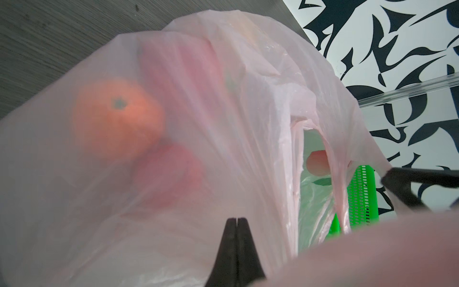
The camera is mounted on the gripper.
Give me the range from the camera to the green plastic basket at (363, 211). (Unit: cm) 43.4
